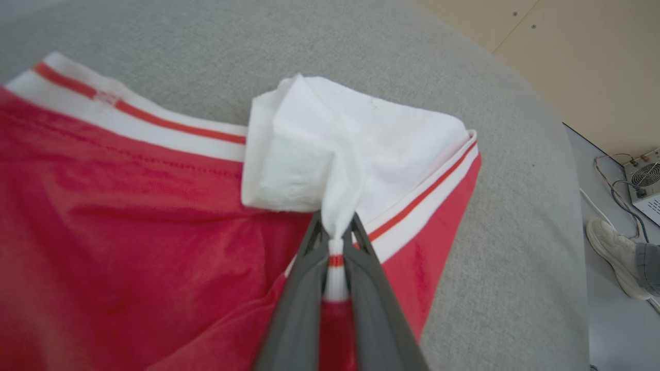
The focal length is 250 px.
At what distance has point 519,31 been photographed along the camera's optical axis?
0.85 metres

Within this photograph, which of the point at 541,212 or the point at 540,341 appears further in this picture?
the point at 541,212

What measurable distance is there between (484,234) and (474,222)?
1.1cm

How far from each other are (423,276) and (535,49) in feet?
3.71

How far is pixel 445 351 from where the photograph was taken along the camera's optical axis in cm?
12.3

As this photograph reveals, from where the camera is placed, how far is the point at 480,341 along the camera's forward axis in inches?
5.20

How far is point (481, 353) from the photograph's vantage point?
12.9cm

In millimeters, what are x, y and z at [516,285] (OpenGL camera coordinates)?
(125, -71, -163)

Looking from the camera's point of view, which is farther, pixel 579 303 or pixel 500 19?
pixel 500 19

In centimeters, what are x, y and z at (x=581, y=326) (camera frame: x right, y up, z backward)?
(17.9, -10.5, -16.7)

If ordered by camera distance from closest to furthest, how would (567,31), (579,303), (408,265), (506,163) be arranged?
(408,265), (579,303), (506,163), (567,31)

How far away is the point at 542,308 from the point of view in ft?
0.53

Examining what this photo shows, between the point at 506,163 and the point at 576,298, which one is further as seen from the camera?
the point at 506,163

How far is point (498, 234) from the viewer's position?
0.600 feet

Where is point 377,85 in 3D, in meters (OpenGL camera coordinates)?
(0.045, 0.088, -0.237)

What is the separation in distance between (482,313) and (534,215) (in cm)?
12.1

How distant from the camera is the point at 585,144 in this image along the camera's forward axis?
40.24 inches

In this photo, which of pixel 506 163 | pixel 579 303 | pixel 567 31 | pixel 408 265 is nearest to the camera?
pixel 408 265

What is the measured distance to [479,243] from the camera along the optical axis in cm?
17.0

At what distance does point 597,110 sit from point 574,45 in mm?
302

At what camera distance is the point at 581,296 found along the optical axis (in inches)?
7.21

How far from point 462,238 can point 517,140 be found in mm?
180

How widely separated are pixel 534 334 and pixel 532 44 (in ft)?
3.58
